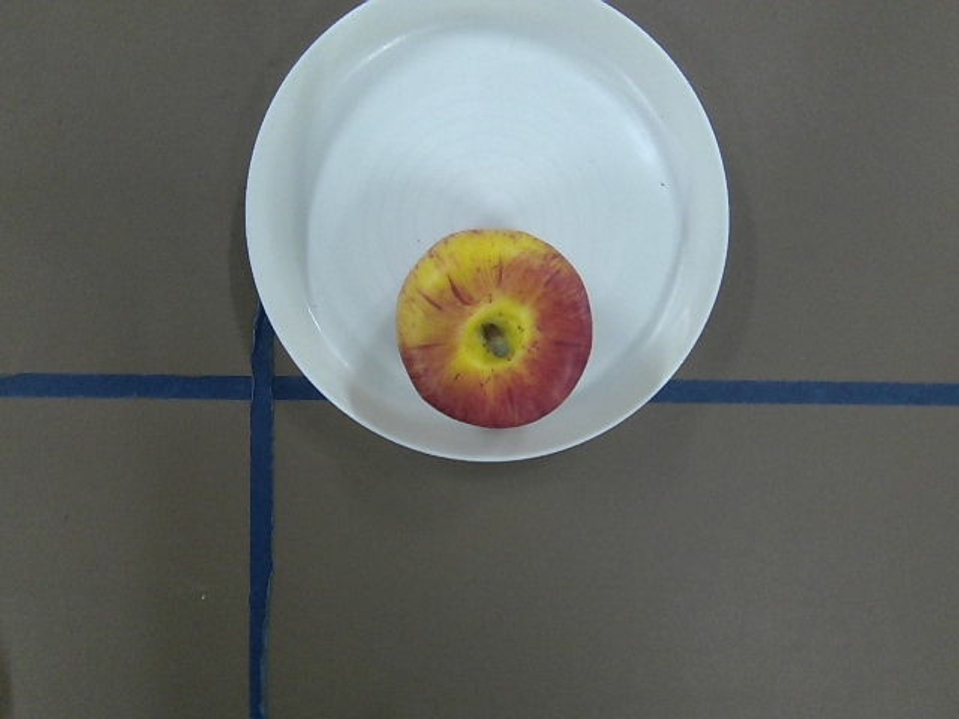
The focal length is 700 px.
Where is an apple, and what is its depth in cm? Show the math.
Position in the image: (495, 318)
Endpoints: (493, 229), (493, 427)
Apparent size = 427 - 229 = 198 px
Real size: about 6.7 cm
Distance = focal length * real size / apparent size = 700 * 6.7 / 198 = 23.7 cm
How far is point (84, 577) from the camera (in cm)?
28.4
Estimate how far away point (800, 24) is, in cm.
29.2
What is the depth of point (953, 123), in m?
0.30
